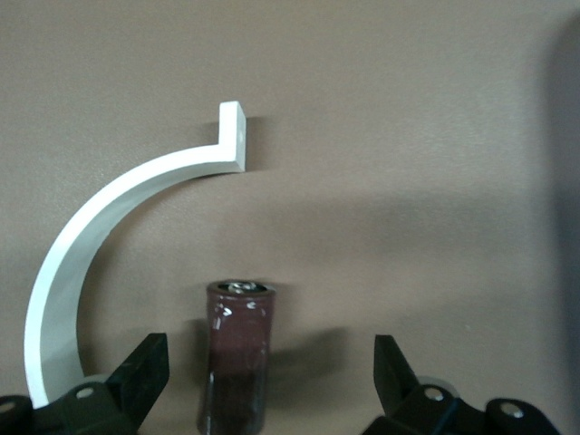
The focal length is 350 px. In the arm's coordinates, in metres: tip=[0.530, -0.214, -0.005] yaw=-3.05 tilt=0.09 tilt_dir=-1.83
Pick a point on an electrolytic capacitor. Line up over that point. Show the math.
Electrolytic capacitor: pixel (238, 353)
Spot straight below the gripper: (270, 354)
Gap right in the picture ≈ -0.012 m
Gap up in the picture ≈ 0.009 m
Picture right, in the arm's axes = (cos(yaw), sin(yaw)) = (cos(-3.05), sin(-3.05)) = (-0.996, -0.091)
Picture up, in the arm's axes = (-sin(yaw), cos(yaw)) = (0.091, -0.996)
Move = gap right × picture right + gap up × picture up = -0.012 × (-0.996, -0.091) + 0.009 × (0.091, -0.996) = (0.013, -0.008) m
Goal = tip + move = (0.530, -0.214) + (0.013, -0.008) = (0.543, -0.222) m
Length of the move = √(0.013² + (-0.008)²) = 0.015 m
Already lined up (within 0.02 m)? 0.015 < 0.02, so yes
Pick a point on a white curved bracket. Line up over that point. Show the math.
White curved bracket: pixel (100, 236)
Spot straight below the gripper: (270, 354)
Gap right in the picture ≈ -0.074 m
Gap up in the picture ≈ 0.057 m
Picture right, in the arm's axes = (cos(yaw), sin(yaw)) = (cos(-3.05), sin(-3.05)) = (-0.996, -0.091)
Picture up, in the arm's axes = (-sin(yaw), cos(yaw)) = (0.091, -0.996)
Move = gap right × picture right + gap up × picture up = -0.074 × (-0.996, -0.091) + 0.057 × (0.091, -0.996) = (0.079, -0.050) m
Goal = tip + move = (0.530, -0.214) + (0.079, -0.050) = (0.609, -0.264) m
Length of the move = √(0.079² + (-0.050)²) = 0.093 m
Already lined up (within 0.02 m)? 0.093 ≥ 0.02, so no
